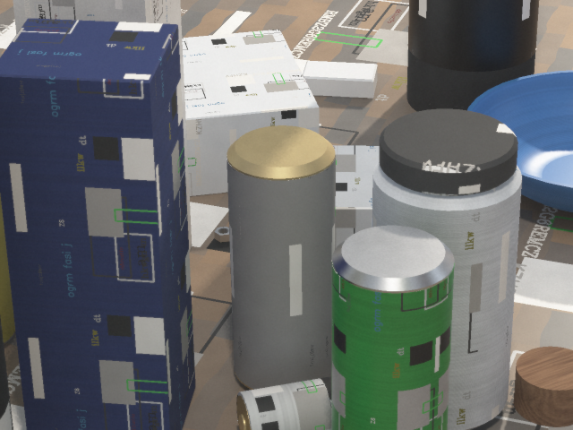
Operator: what depth is the block seen at (341,79) at
No need to be exact.
Robot: From the lens, the block seen at (341,79) is about 115 centimeters away.
Operator: If you measured straight from the block seen at (341,79) to pixel (313,307) with a ruler, what would you get? No need to be exact.
Robot: The distance from the block seen at (341,79) to pixel (313,307) is 36 centimeters.
Operator: I want to know how far the can seen at (281,254) is from the camera. No need to be exact.
Robot: The z-distance from the camera to the can seen at (281,254) is 80 centimeters.
Operator: How far are pixel (342,16) and the can seen at (281,254) from each other? No need to be exact.
Robot: Between pixel (342,16) and the can seen at (281,254), the distance is 52 centimeters.
